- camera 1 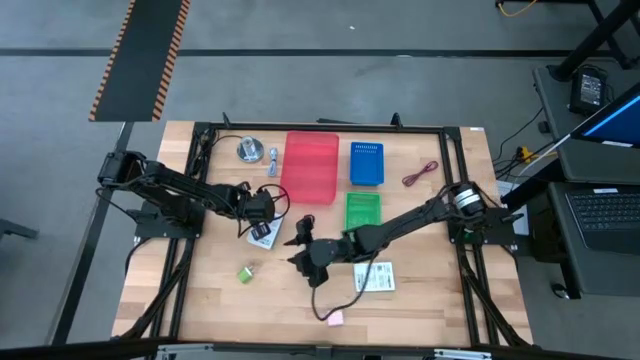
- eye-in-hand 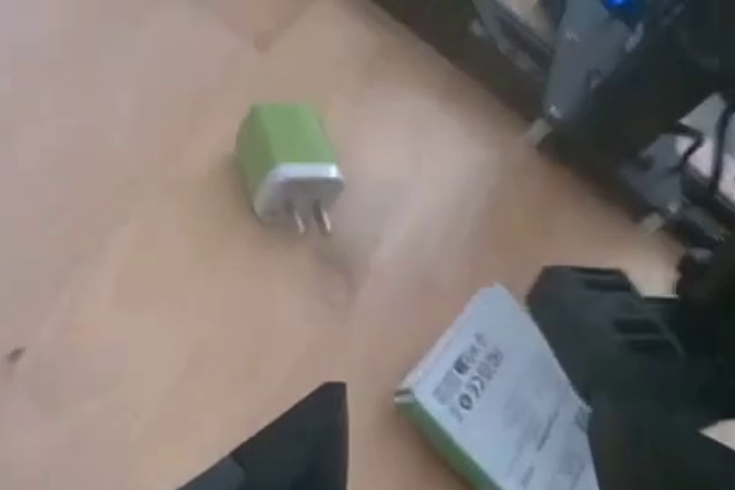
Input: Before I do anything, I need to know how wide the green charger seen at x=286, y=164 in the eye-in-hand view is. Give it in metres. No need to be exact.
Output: 0.04
